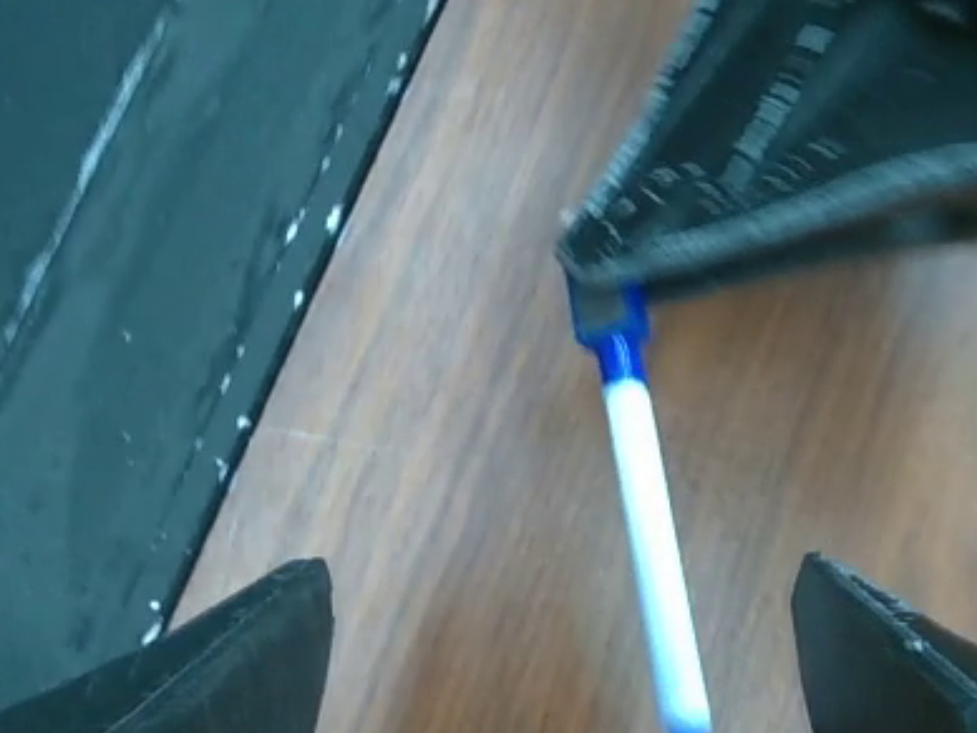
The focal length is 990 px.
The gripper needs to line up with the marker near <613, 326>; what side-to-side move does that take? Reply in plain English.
Seen from the wrist camera, the marker near <613, 326> is offset from the fingertips by 1.0 centimeters right.
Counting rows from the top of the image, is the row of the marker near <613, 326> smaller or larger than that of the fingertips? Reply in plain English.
The row number is smaller for the marker near <613, 326>.
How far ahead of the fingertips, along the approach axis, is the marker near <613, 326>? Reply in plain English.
To be level with the marker near <613, 326>, the gripper must still advance 6.5 centimeters.
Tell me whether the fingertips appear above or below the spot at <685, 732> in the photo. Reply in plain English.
The fingertips appear above the spot at <685, 732> in the photo.
